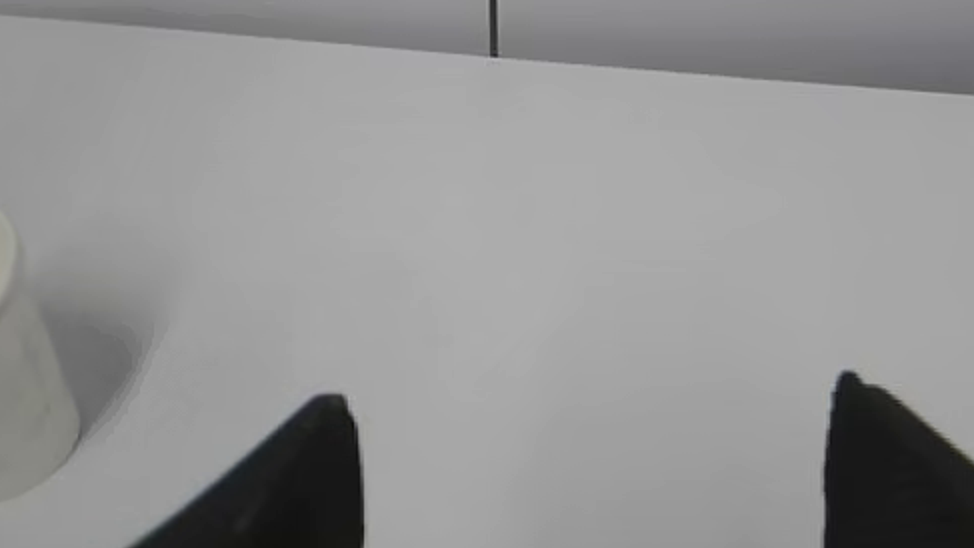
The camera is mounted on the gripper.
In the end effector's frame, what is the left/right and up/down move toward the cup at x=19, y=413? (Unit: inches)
7.2 in to the left, then 4.2 in down
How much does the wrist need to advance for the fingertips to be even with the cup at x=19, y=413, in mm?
about 174 mm
